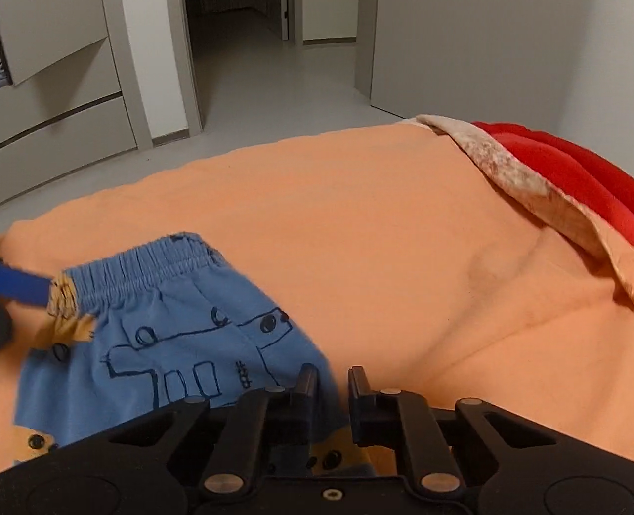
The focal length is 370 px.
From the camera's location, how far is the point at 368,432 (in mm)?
92

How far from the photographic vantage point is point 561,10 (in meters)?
0.79

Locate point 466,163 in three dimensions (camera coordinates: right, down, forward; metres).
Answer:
(0.119, -0.078, 0.273)

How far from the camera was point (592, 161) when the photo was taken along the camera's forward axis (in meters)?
0.29

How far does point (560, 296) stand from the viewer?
0.591 ft

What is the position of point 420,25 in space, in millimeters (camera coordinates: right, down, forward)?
(393, -928, 1206)

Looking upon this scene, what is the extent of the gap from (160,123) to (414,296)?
5.182ft

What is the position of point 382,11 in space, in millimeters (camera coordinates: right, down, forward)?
(258, -1049, 1289)

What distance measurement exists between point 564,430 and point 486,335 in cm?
6.7

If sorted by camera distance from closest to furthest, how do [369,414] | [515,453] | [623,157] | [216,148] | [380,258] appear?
[515,453] < [369,414] < [380,258] < [623,157] < [216,148]

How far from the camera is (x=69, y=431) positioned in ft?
0.44

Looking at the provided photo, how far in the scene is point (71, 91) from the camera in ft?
3.95

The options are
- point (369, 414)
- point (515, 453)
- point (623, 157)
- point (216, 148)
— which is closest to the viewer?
point (515, 453)

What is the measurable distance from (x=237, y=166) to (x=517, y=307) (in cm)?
23.5

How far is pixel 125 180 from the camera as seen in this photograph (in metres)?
1.34

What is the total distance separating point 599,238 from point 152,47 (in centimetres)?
157.1

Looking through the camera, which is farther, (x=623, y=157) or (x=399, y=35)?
(x=399, y=35)

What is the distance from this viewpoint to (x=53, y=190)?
1380mm

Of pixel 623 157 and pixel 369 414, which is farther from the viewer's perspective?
pixel 623 157

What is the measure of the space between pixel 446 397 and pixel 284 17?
3.24m

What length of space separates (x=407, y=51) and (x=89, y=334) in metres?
1.55

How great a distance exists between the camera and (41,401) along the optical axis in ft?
0.44

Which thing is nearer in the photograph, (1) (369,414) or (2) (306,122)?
(1) (369,414)
